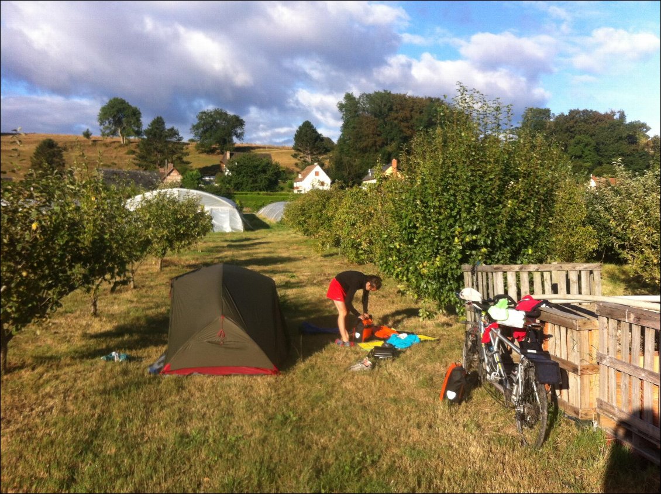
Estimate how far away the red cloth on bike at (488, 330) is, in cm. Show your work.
Edge pixels: (495, 322), (482, 343)
Actual span: about 27.1 cm
Span in pixels = sqrt((495 - 482)^2 + (343 - 322)^2) = 25 px
Focal length: about 490 px
Distance = focal length * actual span / span in pixels = 490 * 27.1 / 25 = 531.2 cm
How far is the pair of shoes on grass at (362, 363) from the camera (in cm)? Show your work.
Edge pixels: (349, 367), (374, 363)
Actual span: about 36.2 cm
Span in pixels = sqrt((374 - 349)^2 + (367 - 363)^2) = 25 px
Distance = focal length * actual span / span in pixels = 490 * 36.2 / 25 = 709.5 cm
